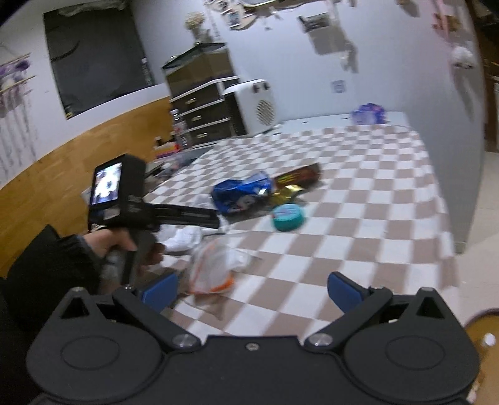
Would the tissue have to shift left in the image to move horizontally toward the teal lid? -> no
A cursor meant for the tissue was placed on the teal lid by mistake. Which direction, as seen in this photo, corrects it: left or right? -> left
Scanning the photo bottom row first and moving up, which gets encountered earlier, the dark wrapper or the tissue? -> the tissue
